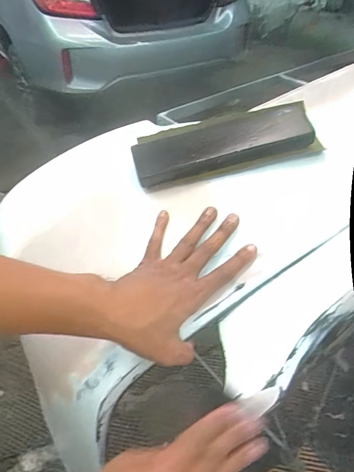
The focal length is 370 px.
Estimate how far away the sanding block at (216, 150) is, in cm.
47.3
